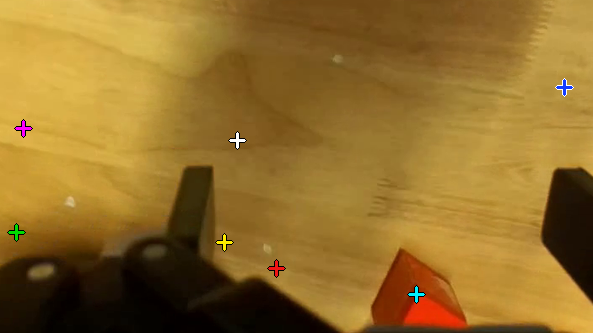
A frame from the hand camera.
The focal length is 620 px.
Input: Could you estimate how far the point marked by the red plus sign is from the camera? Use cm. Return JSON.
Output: {"result_cm": 33.1}
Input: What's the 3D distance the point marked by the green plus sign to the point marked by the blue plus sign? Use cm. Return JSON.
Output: {"result_cm": 28.6}
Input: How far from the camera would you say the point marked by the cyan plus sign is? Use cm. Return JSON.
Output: {"result_cm": 29.2}
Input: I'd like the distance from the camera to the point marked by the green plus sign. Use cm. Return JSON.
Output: {"result_cm": 32.4}
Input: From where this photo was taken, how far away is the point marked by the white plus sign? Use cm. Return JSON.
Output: {"result_cm": 30.7}
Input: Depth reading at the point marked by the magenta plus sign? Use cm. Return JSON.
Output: {"result_cm": 30.4}
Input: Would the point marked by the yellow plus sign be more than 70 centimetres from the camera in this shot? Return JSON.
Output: {"result": false}
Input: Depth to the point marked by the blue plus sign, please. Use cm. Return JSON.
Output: {"result_cm": 29.8}
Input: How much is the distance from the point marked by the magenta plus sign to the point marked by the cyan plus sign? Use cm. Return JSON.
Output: {"result_cm": 20.8}
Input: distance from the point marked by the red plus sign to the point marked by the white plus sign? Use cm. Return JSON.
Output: {"result_cm": 7.3}
